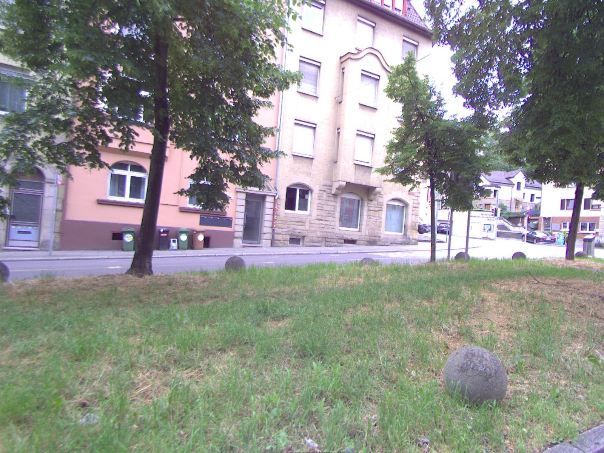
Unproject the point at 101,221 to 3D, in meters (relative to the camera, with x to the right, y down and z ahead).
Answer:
(-8.18, -0.19, 15.71)

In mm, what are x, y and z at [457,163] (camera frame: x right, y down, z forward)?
(4157, -1612, 9728)

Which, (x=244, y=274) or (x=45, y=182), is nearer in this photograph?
(x=244, y=274)

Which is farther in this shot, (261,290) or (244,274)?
(244,274)

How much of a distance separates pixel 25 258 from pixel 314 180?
42.0 feet

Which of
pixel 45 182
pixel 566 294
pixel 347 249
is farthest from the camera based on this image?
pixel 347 249

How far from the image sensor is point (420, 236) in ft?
94.4

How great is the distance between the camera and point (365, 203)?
2184 cm

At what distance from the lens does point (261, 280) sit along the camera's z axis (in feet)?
23.9

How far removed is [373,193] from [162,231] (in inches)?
460

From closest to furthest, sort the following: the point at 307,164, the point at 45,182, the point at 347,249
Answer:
the point at 45,182 → the point at 347,249 → the point at 307,164

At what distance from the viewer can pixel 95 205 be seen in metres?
15.8

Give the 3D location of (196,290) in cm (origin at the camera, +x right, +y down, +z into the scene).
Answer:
(-170, 99, 611)

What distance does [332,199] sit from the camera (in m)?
20.8

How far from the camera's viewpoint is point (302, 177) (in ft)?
65.4

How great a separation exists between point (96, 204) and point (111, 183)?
111 cm

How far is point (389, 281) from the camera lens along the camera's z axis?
706 centimetres

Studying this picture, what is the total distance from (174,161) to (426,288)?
13.8m

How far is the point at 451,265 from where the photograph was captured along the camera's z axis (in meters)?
9.80

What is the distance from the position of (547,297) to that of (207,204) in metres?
6.14

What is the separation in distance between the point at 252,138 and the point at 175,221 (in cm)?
1086

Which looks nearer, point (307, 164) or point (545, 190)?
point (307, 164)

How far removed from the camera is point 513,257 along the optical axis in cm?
1270
